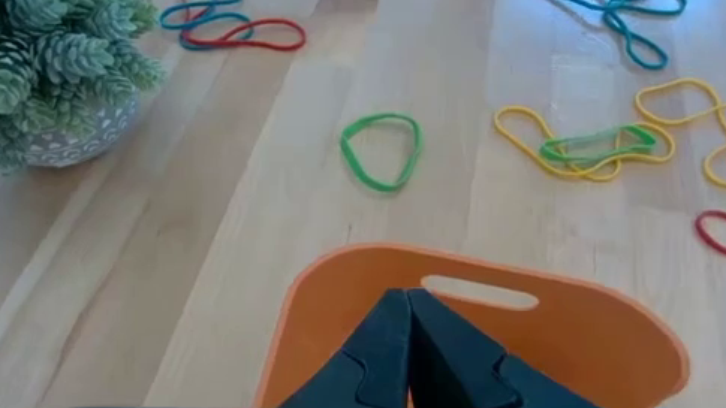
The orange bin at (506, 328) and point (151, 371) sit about 17cm from each other.
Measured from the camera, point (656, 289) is 27cm away.
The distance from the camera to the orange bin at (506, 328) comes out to 22cm.
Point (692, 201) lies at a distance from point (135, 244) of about 34cm.
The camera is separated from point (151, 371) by 23cm.
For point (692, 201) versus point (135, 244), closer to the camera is point (135, 244).
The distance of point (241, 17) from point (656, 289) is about 34cm.
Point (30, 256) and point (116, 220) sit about 5cm from each other.
